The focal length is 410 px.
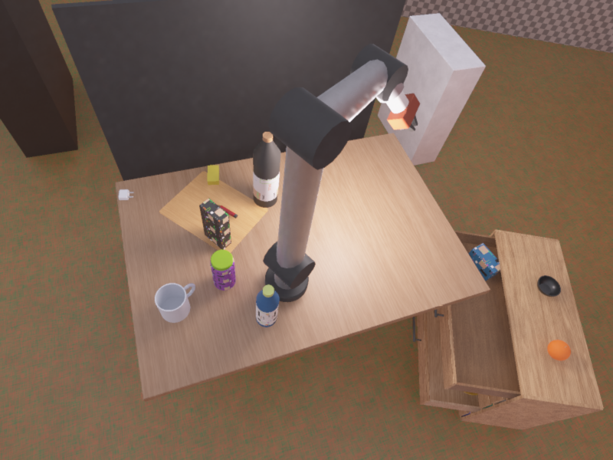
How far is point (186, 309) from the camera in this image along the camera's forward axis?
118.7cm

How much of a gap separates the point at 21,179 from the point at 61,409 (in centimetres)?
126.4

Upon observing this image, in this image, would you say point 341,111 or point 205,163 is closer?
point 341,111

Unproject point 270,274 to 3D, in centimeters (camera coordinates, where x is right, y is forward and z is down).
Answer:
(-11.5, 128.2, 13.9)

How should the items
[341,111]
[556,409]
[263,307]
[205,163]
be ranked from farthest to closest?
[205,163] > [556,409] > [263,307] > [341,111]

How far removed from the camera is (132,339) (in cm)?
179.5

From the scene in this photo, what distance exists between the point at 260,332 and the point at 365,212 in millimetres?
584

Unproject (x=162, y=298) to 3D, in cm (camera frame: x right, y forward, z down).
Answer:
(-42.5, 120.4, 20.3)

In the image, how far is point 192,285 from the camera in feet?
3.934

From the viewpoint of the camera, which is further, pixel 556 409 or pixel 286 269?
pixel 556 409

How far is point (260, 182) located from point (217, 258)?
316mm

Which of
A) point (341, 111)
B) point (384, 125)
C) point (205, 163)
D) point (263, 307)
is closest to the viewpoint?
point (341, 111)

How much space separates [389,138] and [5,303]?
184.3 centimetres

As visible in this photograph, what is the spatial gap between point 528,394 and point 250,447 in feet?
3.421

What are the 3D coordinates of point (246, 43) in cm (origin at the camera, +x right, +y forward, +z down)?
(-20.9, 141.4, -64.8)

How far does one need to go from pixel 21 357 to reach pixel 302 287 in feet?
4.286

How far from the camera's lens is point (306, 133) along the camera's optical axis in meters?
0.707

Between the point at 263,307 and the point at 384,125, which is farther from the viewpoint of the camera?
the point at 384,125

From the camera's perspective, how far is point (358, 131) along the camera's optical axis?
200.2cm

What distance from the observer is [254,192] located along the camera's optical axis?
1.415 m

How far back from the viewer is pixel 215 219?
1.212m

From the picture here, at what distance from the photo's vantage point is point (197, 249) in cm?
134.1

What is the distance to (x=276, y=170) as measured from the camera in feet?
4.308
